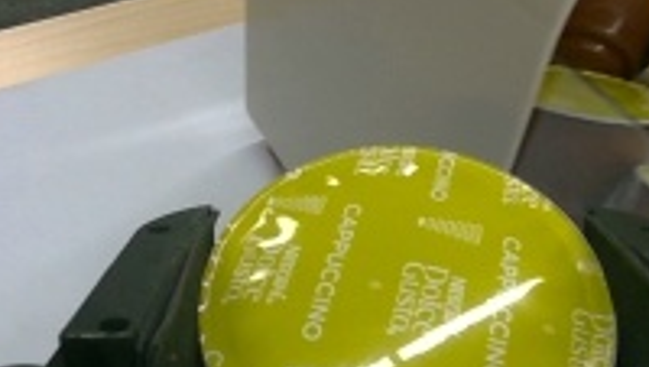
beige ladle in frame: No
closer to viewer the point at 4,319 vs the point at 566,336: The point at 566,336
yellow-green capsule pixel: 400,326
